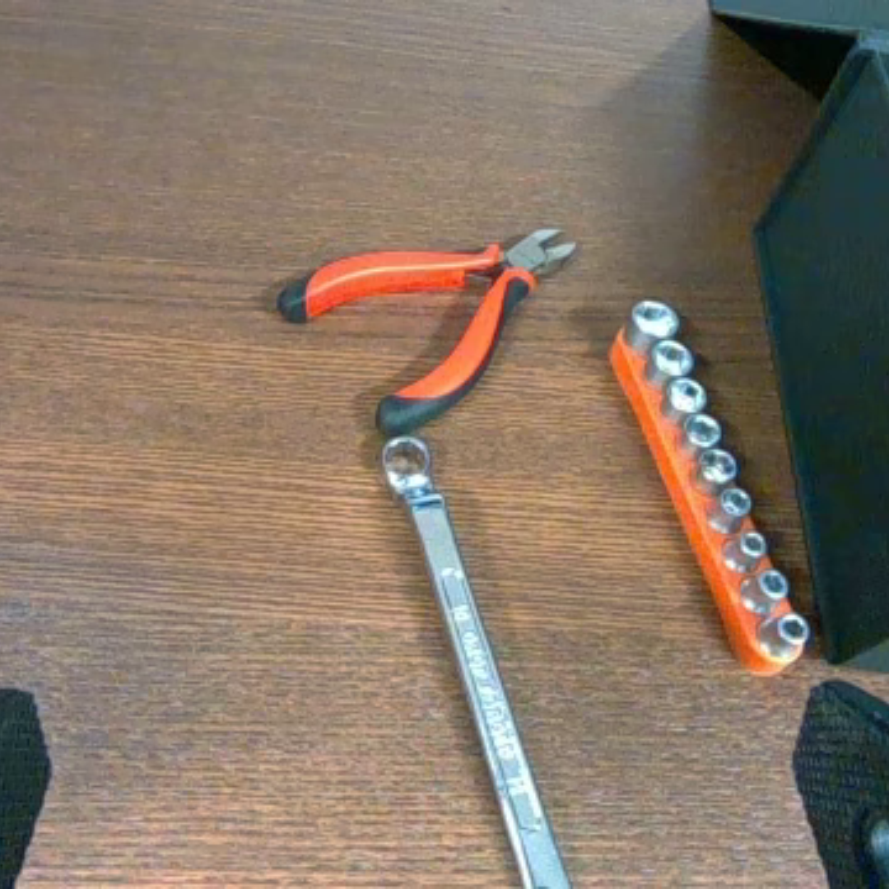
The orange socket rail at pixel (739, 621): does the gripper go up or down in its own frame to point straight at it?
down
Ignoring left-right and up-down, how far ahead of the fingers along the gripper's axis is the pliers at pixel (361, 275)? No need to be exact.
8in
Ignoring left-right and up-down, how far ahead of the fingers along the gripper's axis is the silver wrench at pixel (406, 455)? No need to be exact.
6in
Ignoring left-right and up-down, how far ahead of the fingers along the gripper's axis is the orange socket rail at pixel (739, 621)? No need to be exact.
4in
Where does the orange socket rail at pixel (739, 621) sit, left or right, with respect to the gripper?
right
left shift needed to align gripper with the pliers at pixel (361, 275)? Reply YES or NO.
YES
